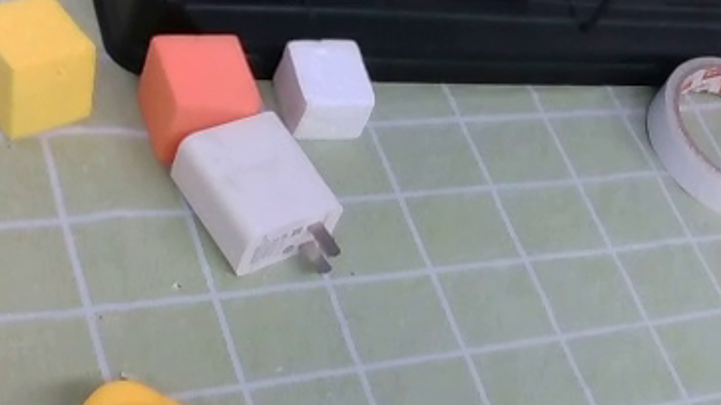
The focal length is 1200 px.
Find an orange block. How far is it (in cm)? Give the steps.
Pixel: (196, 74)
Edges: (141, 108), (249, 72)
Size in pixels = √((249 − 141)² + (108 − 72)²) = 114 px
True size ≈ 4.6 cm
Distance from the camera = focal length × true size / size in pixels = 1200 × 4.6 / 114 = 48.4 cm
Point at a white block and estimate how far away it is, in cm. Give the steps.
Pixel: (325, 92)
Edges: (275, 89), (373, 89)
Size in pixels = 373 − 275 = 98 px
True size ≈ 4.2 cm
Distance from the camera = focal length × true size / size in pixels = 1200 × 4.2 / 98 = 51.4 cm
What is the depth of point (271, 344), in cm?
45.5
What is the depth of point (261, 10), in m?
0.503
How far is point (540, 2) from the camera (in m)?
0.600
